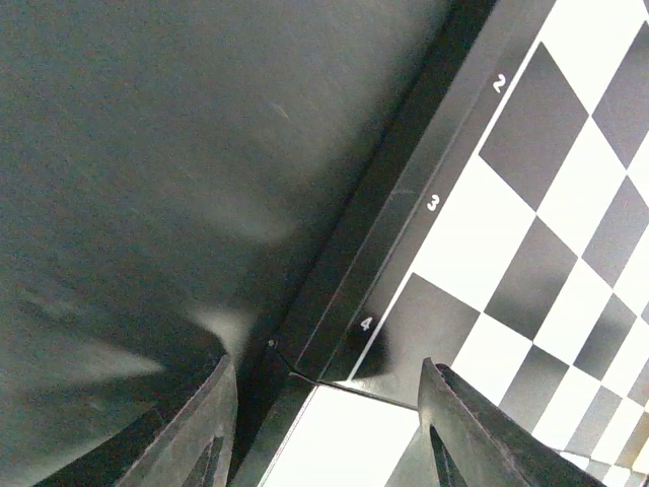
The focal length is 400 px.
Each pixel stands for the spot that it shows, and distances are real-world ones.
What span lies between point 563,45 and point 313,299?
9.2 centimetres

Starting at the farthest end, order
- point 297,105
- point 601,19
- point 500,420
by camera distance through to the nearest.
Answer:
point 601,19
point 297,105
point 500,420

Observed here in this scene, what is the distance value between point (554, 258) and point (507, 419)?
8.3 cm

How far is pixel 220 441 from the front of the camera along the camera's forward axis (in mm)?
83

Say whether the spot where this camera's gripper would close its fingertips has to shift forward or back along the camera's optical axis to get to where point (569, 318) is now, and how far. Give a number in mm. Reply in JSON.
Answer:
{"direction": "forward", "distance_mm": 49}

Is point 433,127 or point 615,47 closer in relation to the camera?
point 433,127

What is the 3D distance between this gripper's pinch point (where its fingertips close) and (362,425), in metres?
0.019

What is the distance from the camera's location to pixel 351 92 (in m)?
0.091

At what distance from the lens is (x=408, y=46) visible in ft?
0.309

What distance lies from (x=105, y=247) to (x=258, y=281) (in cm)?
3.2

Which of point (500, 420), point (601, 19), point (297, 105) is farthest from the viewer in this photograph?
point (601, 19)

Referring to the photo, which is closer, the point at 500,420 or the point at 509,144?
the point at 500,420

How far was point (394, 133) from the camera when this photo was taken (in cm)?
9.6

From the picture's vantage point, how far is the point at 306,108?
0.087 metres

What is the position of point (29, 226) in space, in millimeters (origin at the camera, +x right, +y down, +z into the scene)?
(-52, -3, 69)

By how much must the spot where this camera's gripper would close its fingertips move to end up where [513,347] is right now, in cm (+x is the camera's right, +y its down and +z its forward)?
(6.1, 0.0, 3.5)

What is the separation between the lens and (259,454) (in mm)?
91

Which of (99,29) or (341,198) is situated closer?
(99,29)

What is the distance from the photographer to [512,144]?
0.104 meters

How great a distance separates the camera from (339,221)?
0.323 ft

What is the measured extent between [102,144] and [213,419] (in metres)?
0.056

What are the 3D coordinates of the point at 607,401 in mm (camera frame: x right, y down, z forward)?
(131, 72, 183)

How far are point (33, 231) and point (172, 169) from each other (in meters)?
0.026

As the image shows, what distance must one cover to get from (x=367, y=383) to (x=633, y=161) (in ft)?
0.394

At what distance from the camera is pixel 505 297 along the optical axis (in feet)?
0.397

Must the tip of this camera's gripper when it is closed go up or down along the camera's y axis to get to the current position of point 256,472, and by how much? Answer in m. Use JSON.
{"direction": "down", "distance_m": 0.019}

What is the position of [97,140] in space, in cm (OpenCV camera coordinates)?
(-4.1, -1.9, 7.0)
